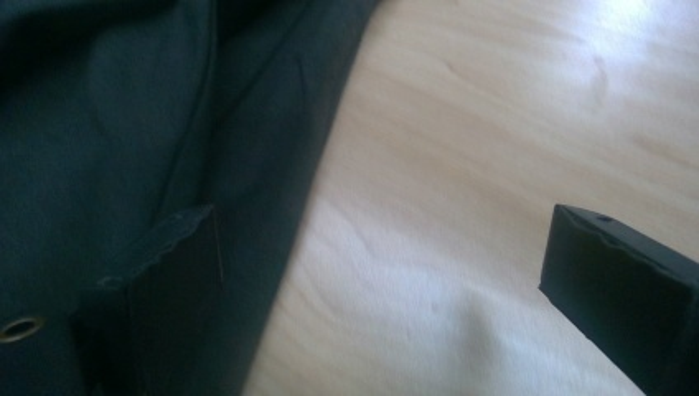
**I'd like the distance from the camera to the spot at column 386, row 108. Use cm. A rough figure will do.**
roughly 18 centimeters

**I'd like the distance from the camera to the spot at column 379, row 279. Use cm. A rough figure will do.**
roughly 14 centimeters

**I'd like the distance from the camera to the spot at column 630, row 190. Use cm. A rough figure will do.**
roughly 15 centimeters

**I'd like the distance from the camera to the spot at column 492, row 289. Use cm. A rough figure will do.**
roughly 13 centimeters

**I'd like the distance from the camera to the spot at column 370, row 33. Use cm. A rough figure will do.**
roughly 20 centimeters

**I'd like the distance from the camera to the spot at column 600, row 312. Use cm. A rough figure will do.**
roughly 7 centimeters

